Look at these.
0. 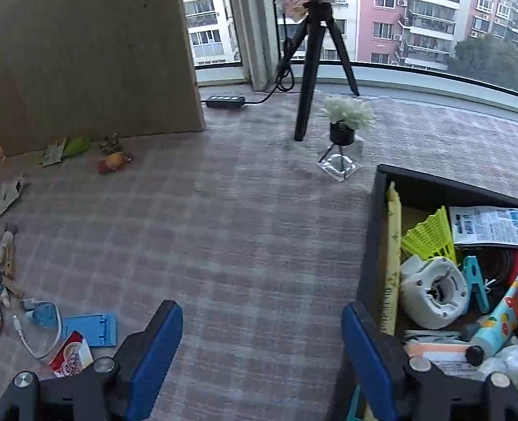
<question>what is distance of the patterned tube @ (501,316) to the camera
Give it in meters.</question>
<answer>0.168</answer>
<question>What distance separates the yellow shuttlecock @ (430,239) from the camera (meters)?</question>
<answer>0.238</answer>
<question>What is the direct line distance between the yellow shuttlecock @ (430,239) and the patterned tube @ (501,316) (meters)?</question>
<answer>0.098</answer>
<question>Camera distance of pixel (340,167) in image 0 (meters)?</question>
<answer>0.345</answer>
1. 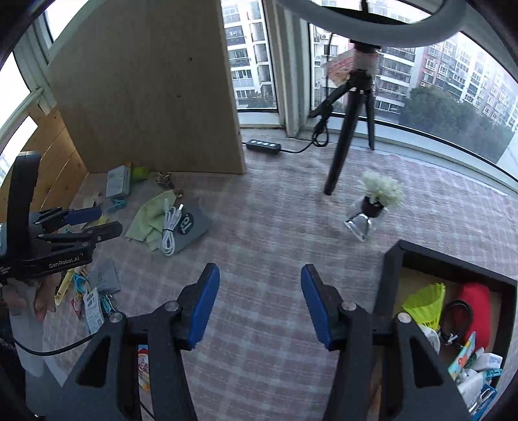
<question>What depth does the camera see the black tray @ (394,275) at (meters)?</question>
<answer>0.179</answer>
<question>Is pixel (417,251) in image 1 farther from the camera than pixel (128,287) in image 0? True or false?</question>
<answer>False.</answer>
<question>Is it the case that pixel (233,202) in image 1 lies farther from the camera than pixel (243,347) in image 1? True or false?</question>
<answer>True.</answer>
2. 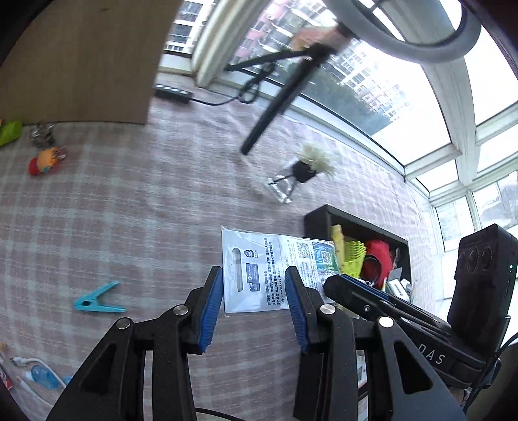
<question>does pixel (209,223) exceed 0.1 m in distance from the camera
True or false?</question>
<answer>True.</answer>
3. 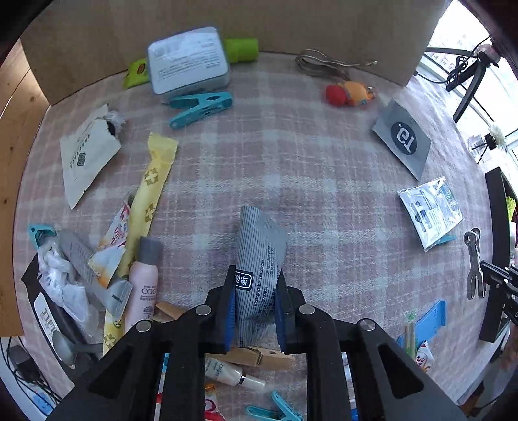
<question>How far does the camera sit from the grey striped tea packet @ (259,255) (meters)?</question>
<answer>0.100</answer>
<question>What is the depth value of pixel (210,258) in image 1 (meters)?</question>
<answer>0.271</answer>
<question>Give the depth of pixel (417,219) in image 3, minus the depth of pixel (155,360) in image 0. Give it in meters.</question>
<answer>0.050</answer>
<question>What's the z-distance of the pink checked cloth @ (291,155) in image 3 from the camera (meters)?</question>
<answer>0.143</answer>
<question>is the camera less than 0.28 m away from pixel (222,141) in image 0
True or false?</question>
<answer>False.</answer>
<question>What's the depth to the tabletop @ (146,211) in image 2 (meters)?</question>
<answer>0.185</answer>
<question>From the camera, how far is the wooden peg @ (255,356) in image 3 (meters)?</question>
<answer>0.107</answer>
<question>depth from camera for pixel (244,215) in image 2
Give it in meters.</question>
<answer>0.243</answer>
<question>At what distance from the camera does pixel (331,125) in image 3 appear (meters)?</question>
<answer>0.151</answer>
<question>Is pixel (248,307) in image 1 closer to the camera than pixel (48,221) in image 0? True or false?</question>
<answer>True.</answer>
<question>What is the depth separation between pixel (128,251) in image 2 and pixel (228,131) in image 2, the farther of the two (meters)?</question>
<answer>0.104</answer>
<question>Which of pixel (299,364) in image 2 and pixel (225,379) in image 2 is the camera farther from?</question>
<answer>pixel (299,364) in image 2</answer>
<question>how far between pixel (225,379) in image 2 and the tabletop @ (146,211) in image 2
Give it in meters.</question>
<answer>0.205</answer>
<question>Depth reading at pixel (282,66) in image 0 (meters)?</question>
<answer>0.379</answer>
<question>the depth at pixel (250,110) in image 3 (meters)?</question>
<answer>0.148</answer>
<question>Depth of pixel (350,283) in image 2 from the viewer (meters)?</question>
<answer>0.126</answer>
